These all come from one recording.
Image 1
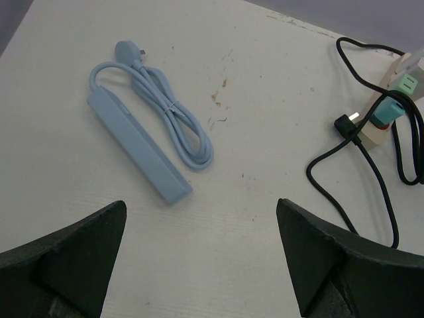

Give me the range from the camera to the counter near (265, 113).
41.4 centimeters.
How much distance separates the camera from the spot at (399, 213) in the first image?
The depth is 41.5 centimeters.
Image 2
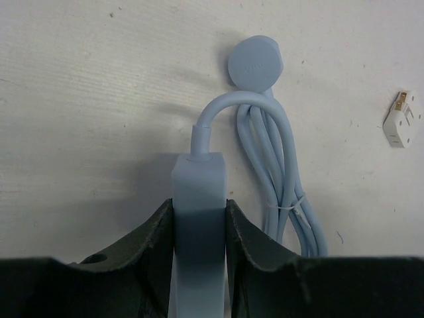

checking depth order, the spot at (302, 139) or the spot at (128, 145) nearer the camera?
The spot at (128, 145) is closer to the camera.
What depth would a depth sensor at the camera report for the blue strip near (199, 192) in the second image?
12.0 centimeters.
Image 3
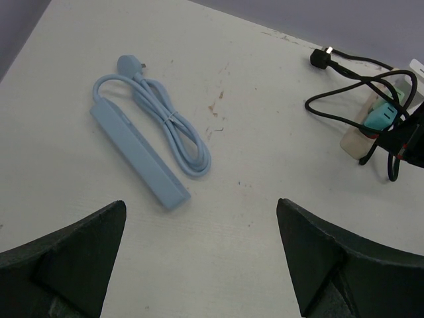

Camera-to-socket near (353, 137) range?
I'd say 44.3 centimeters.
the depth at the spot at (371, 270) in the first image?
The spot at (371, 270) in the first image sits about 6.4 centimeters away.
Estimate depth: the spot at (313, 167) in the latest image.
Close to 42.7 centimeters.
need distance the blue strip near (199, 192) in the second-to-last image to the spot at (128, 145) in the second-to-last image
Roughly 6.4 centimeters.
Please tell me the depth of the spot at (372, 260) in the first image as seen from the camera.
Approximately 6.7 centimeters.
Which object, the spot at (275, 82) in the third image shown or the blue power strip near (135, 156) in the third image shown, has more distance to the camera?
My answer is the spot at (275, 82) in the third image shown.
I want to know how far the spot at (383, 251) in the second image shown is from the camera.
I'd estimate 37.3 centimeters.
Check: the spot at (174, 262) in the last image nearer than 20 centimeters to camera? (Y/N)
N
